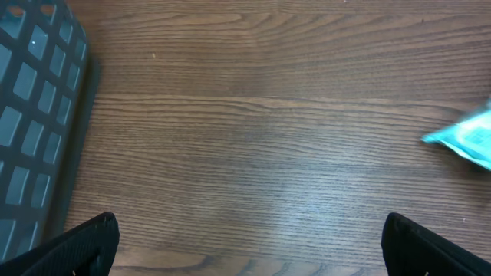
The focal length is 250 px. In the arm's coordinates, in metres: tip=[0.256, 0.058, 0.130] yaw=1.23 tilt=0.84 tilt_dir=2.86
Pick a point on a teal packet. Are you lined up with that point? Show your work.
Teal packet: at (466, 136)
Going straight down, the gripper lands at: (255, 233)
Gap right in the image ≈ 0.183 m
Gap up in the image ≈ 0.079 m
Image right, in the arm's axes = (cos(yaw), sin(yaw)) = (cos(1.23), sin(1.23)) = (0.334, 0.942)
Image up, in the arm's axes = (-sin(yaw), cos(yaw)) = (-0.942, 0.334)
Move = gap right × image right + gap up × image up = 0.183 × (0.334, 0.942) + 0.079 × (-0.942, 0.334) = (-0.013, 0.199) m
Goal = tip + move = (0.256, 0.058) + (-0.013, 0.199) = (0.243, 0.257) m
Distance to move = √((-0.013)² + 0.199²) = 0.199 m
Lined up (within 0.02 m)? 0.199 ≥ 0.02, so no
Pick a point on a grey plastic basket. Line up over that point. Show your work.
Grey plastic basket: at (47, 100)
Going straight down, the gripper lands at: (255, 233)
Gap right in the image ≈ -0.167 m
Gap up in the image ≈ 0.098 m
Image right, in the arm's axes = (cos(yaw), sin(yaw)) = (cos(1.23), sin(1.23)) = (0.334, 0.942)
Image up, in the arm's axes = (-sin(yaw), cos(yaw)) = (-0.942, 0.334)
Move = gap right × image right + gap up × image up = -0.167 × (0.334, 0.942) + 0.098 × (-0.942, 0.334) = (-0.148, -0.125) m
Goal = tip + move = (0.256, 0.058) + (-0.148, -0.125) = (0.108, -0.067) m
Distance to move = √((-0.148)² + (-0.125)²) = 0.194 m
Lined up before the move (within 0.02 m)? 0.194 ≥ 0.02, so no
